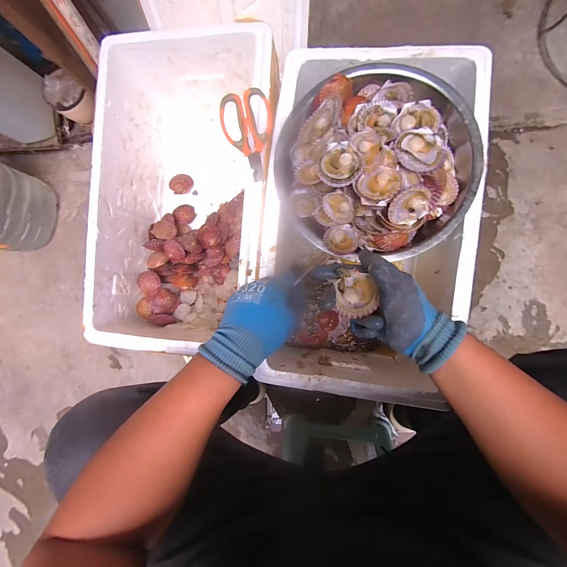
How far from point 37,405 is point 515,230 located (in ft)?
5.247

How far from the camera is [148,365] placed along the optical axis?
2.770 feet

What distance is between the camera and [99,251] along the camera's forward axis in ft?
1.944

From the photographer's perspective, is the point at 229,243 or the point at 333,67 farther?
the point at 229,243

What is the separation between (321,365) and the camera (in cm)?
58.6

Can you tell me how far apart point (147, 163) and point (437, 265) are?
2.546ft

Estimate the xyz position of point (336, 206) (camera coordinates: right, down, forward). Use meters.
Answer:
(0.098, -0.143, 0.505)

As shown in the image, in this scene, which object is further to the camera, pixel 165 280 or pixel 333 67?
pixel 165 280

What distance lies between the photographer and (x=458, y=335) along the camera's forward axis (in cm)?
29.5

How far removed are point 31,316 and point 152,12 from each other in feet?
3.314

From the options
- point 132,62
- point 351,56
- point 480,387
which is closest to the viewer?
point 480,387

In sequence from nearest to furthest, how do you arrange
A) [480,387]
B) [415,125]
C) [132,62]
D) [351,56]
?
1. [480,387]
2. [415,125]
3. [351,56]
4. [132,62]

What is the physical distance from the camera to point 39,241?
889mm

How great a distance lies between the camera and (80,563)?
208 mm

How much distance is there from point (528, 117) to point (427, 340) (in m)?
0.865

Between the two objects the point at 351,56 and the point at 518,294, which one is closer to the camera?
the point at 351,56

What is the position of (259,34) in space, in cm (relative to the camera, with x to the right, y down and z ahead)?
(-4.9, -48.5, 52.0)

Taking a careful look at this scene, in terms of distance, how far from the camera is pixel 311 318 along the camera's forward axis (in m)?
0.716

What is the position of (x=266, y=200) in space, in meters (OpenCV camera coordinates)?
(-0.037, -0.171, 0.556)

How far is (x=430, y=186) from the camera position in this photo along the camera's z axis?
48.0 centimetres

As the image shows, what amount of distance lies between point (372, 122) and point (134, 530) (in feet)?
2.079

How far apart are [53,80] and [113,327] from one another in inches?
28.70

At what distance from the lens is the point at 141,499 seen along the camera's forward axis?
241 millimetres
